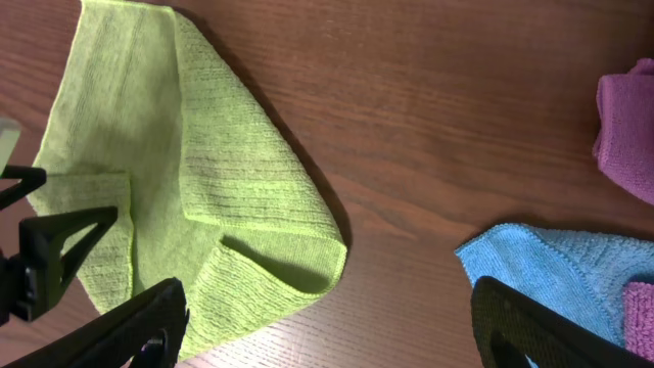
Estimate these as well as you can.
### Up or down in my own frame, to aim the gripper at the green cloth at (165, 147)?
In the end effector's frame, pointing straight at the green cloth at (165, 147) requires the gripper to move down.

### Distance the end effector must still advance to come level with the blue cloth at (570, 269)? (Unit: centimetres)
Roughly 10.5 centimetres.

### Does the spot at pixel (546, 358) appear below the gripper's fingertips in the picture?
Yes.

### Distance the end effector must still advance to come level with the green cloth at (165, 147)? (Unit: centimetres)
Roughly 20.1 centimetres.

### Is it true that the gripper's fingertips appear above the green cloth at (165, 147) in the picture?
No.

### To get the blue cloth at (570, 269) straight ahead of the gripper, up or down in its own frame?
To aim directly at the blue cloth at (570, 269), the end effector must shift, in its own frame, down.

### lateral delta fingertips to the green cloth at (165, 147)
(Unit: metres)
0.140 metres to the left to line up with the green cloth at (165, 147).

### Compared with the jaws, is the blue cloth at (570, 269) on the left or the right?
The blue cloth at (570, 269)? right.

